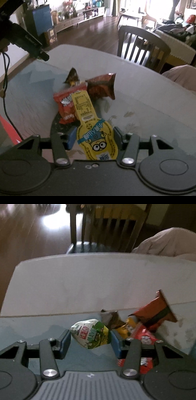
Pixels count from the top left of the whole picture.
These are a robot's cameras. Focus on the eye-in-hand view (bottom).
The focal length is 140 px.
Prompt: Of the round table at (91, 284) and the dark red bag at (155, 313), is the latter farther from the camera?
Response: No

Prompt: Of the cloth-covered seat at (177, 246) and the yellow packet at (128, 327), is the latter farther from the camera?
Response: No

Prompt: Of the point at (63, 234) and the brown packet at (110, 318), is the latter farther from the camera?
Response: No

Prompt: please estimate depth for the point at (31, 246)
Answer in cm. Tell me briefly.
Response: The depth of the point at (31, 246) is 138.5 cm.

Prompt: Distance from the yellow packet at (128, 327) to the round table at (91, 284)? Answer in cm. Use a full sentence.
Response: The direct distance between the round table at (91, 284) and the yellow packet at (128, 327) works out to 14.0 cm.

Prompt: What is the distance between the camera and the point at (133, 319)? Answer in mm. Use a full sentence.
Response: From the viewpoint of this photo, the point at (133, 319) is 300 mm away.

